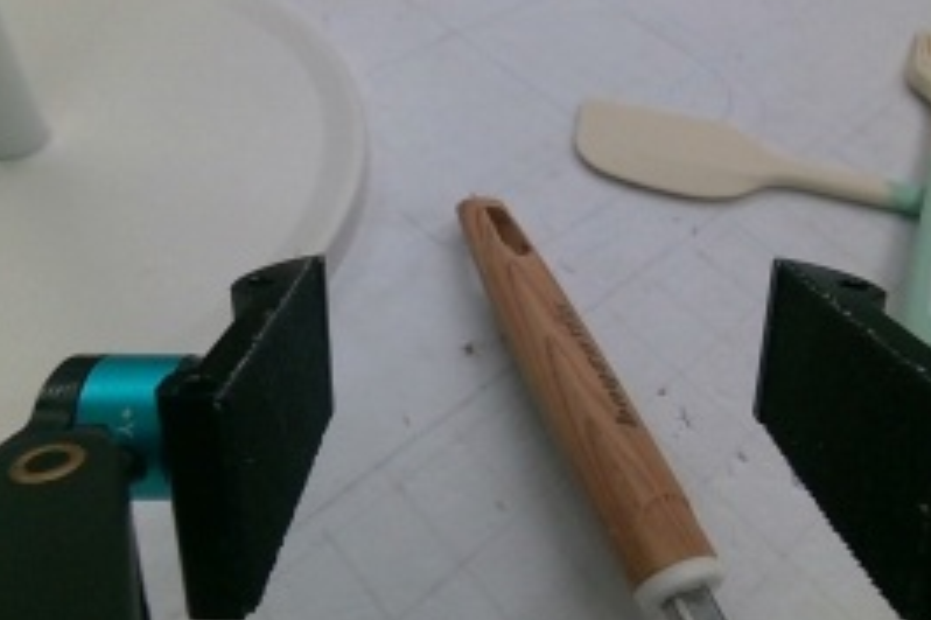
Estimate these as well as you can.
Measured across, the wooden handle @ [593, 422] comes to 18 millimeters.
Looking through the camera, the wooden handle @ [593, 422] is about 170 millimeters away.
